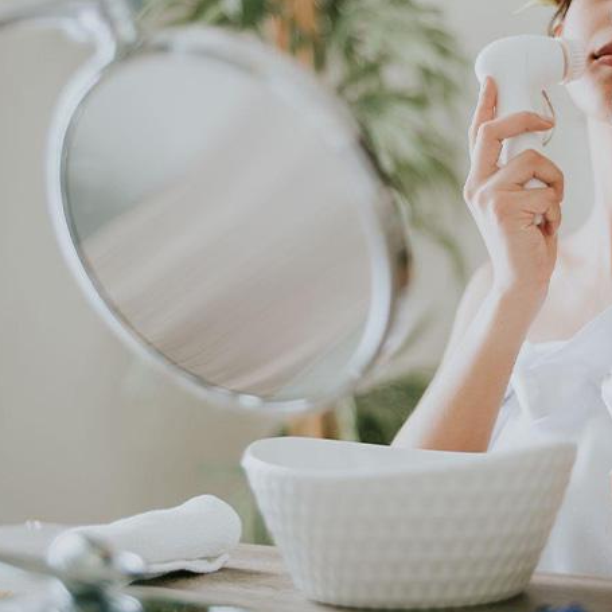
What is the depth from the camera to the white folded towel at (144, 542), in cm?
71.1
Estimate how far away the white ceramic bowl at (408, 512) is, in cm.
54.2
